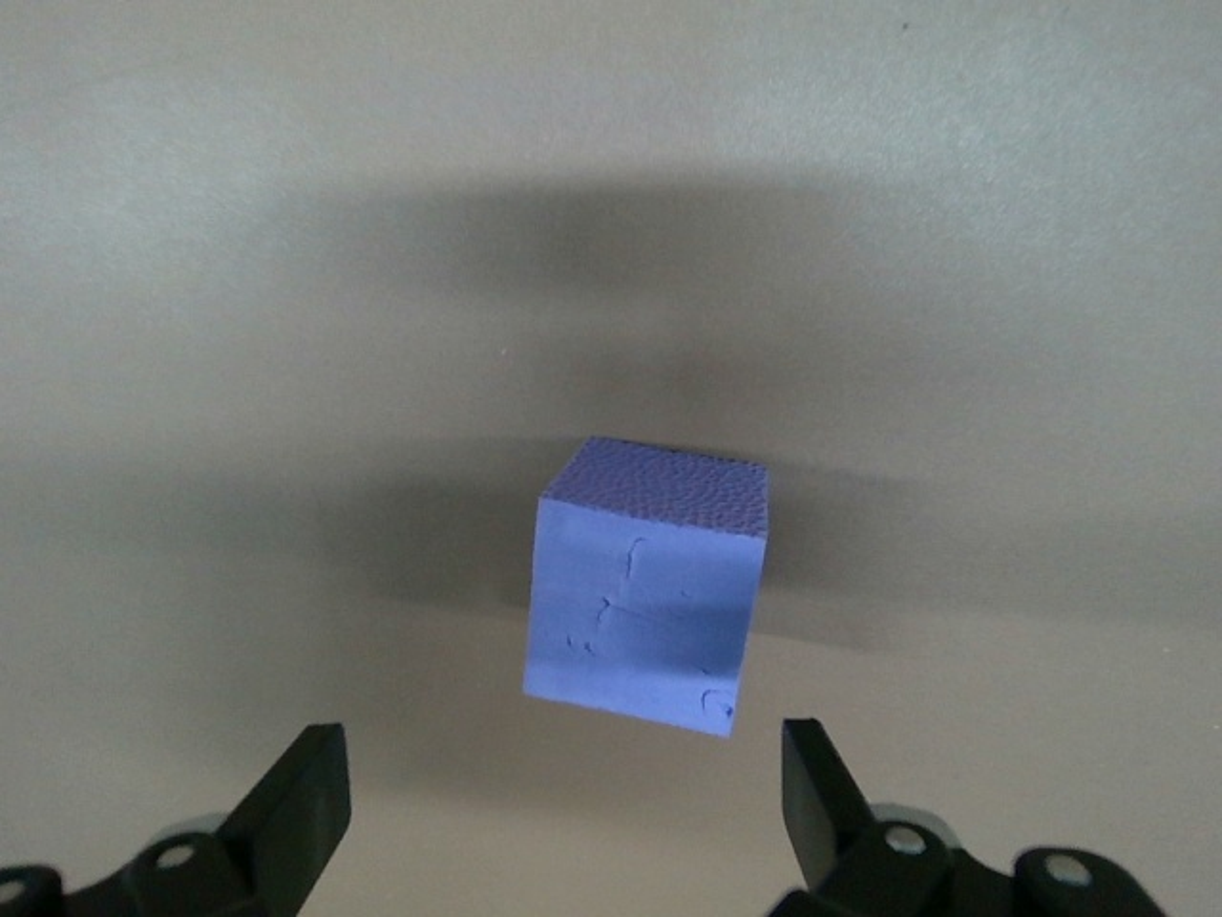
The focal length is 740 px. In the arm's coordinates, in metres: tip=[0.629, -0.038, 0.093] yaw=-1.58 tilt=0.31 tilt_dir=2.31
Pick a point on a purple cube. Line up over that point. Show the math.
Purple cube: at (652, 535)
Going straight down, the gripper lands at: (608, 632)
Offset right in the image ≈ 0.012 m
Offset up in the image ≈ 0.030 m
Image right, in the arm's axes = (cos(yaw), sin(yaw)) = (cos(-1.58), sin(-1.58)) = (-0.009, -1.000)
Image up, in the arm's axes = (-sin(yaw), cos(yaw)) = (1.000, -0.009)
Move = offset right × image right + offset up × image up = 0.012 × (-0.009, -1.000) + 0.030 × (1.000, -0.009) = (0.030, -0.012) m
Goal = tip + move = (0.629, -0.038) + (0.030, -0.012) = (0.659, -0.050) m
Distance to move = √(0.030² + (-0.012)²) = 0.032 m
Lined up already (within 0.02 m)? 0.032 ≥ 0.02, so no
